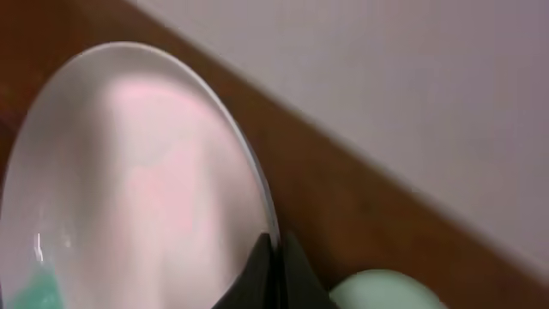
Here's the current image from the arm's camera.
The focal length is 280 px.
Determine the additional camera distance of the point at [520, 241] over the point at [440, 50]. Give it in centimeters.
8.6 cm
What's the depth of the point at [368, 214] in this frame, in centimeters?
42.3 cm
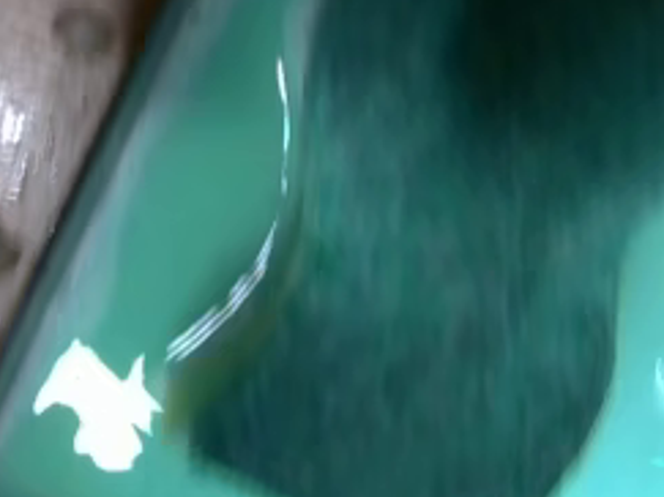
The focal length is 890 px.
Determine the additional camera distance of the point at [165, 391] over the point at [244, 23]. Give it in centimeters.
3.3 cm
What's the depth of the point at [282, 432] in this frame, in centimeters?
15.4 cm
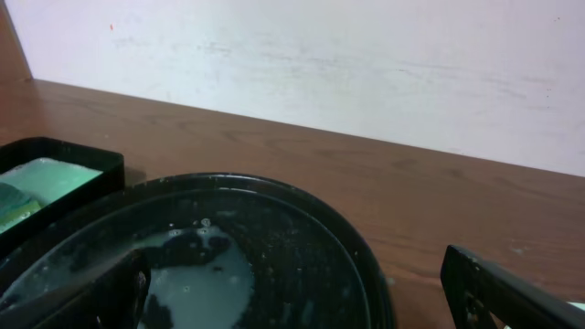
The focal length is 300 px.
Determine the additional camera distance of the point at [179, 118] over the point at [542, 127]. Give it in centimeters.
15.8 cm
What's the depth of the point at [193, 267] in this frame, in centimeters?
29.5 cm
